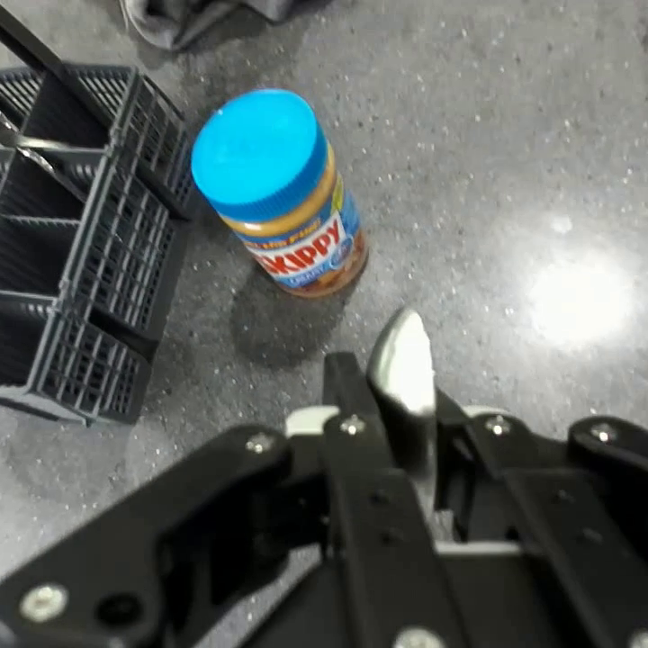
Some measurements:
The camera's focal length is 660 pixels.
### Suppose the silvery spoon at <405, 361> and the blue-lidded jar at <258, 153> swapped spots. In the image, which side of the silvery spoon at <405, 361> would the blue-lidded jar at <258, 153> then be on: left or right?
right

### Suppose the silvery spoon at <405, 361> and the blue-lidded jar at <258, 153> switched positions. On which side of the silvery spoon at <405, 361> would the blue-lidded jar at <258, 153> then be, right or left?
right

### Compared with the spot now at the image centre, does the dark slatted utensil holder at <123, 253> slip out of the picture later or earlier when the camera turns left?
later

